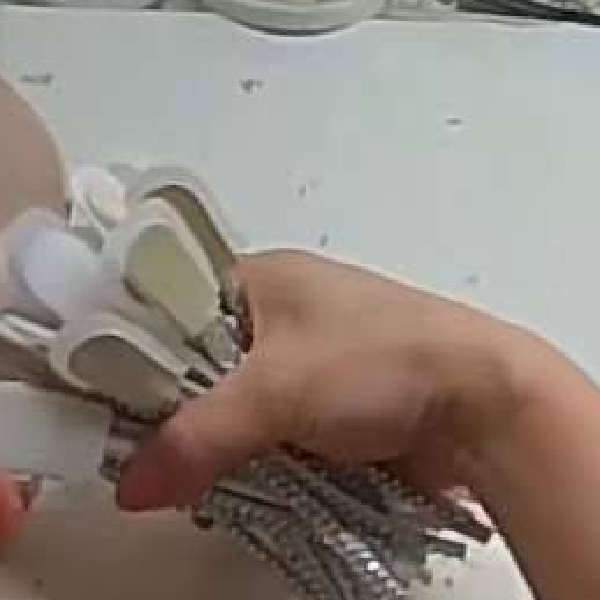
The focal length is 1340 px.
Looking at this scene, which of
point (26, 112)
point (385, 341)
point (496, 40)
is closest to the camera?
point (385, 341)

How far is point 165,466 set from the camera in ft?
1.312

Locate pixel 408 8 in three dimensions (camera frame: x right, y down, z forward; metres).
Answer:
(0.055, -0.148, 0.677)

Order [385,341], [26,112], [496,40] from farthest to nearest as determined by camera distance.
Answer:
[496,40]
[26,112]
[385,341]

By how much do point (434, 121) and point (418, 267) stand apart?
0.082m

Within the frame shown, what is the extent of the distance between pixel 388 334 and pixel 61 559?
15.6 cm

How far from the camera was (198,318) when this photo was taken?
1.278ft

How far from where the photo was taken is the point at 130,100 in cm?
59.1

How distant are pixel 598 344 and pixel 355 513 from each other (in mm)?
163

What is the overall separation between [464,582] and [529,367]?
120 mm

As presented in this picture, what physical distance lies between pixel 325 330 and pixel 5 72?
26.8cm

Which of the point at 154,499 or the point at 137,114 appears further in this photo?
the point at 137,114

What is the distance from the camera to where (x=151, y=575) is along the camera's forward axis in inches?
18.66

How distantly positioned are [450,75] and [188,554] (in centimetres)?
25.7

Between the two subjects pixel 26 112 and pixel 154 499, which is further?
pixel 26 112

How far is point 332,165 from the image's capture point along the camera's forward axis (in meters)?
0.577

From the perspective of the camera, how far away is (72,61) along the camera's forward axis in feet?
1.983

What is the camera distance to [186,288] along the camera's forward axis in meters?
0.386

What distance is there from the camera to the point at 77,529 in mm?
468

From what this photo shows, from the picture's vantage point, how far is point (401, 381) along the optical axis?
1.251 ft

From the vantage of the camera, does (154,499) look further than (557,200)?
No

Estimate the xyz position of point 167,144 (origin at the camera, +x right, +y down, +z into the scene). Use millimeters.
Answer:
(-57, -67, 573)

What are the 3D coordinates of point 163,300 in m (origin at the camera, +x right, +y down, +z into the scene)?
(-0.039, 0.000, 0.383)
